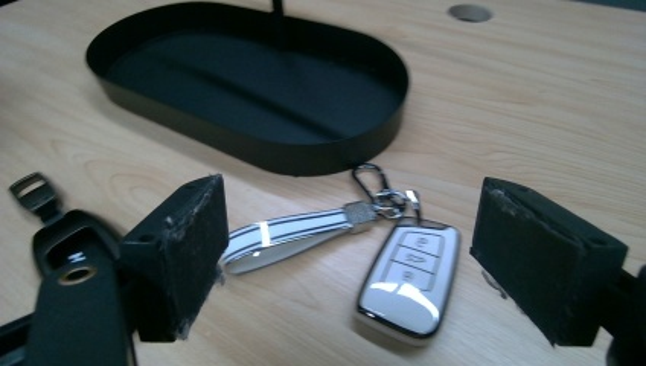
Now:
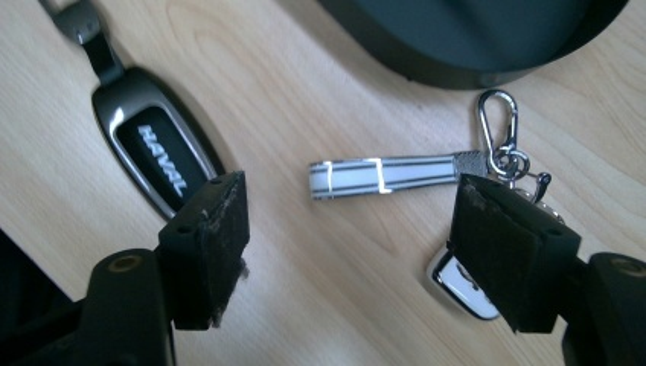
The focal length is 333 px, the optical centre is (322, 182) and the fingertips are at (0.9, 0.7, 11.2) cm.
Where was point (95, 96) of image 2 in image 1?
[36, 236]
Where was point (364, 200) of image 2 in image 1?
[279, 268]
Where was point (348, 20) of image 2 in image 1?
[238, 149]
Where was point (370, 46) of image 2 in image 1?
[259, 161]
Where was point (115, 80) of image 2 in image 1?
[56, 221]
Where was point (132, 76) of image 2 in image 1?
[71, 214]
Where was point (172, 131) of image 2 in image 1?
[101, 251]
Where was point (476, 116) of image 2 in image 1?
[354, 184]
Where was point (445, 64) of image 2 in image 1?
[304, 145]
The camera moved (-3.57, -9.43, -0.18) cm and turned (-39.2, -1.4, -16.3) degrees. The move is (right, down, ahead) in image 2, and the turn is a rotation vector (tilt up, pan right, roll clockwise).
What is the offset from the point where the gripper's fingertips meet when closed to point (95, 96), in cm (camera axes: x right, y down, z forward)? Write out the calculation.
Match in image 1: (36, 236)
Lens distortion: small
With the camera's turn undone = (36, 236) rotated by (39.2, 1.4, 16.3) degrees = (16, -115)
Disparity in y = -115 - 96 = -211 px
Pixels from centre = -115 - 182 = -297 px
Depth = (focal length · move down - pixels from centre · move ahead) / disparity = (333 · (-9.43) - (-297) · (-0.18)) / (-211) = (-3140.19 - 53.46) / (-211) = -3193.65 / (-211) = 15.1 cm
Right of the camera = (x - centre x) · depth / focal length = (95 - 322) · 15.1 / 333 = -10.3 cm
Down from the camera = (y - centre y) · depth / focal length = (96 - 182) · 15.1 / 333 = -3.9 cm
From the fingertips = (right, down, depth) - fingertips = (-10.3, -3.9, 15.1) - (0.9, 0.7, 11.2) = (-11.2, -4.6, 3.9) cm
Would the fingertips close on that exact spot? no
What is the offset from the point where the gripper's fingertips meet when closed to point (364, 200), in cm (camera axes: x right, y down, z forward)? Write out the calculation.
Match in image 1: (279, 268)
Lens distortion: small
With the camera's turn undone = (279, 268) rotated by (39.2, 1.4, 16.3) degrees = (296, 16)
Disparity in y = 16 - 200 = -184 px
Pixels from centre = 16 - 182 = -166 px
Depth = (focal length · move down - pixels from centre · move ahead) / disparity = (333 · (-9.43) - (-166) · (-0.18)) / (-184) = (-3140.19 - 29.88) / (-184) = -3170.07 / (-184) = 17.2 cm
Right of the camera = (x - centre x) · depth / focal length = (364 - 322) · 17.2 / 333 = 2.2 cm
Down from the camera = (y - centre y) · depth / focal length = (200 - 182) · 17.2 / 333 = 0.9 cm
From the fingertips = (right, down, depth) - fingertips = (2.2, 0.9, 17.2) - (0.9, 0.7, 11.2) = (1.3, 0.2, 6.0) cm
Would the fingertips close on that exact spot? no
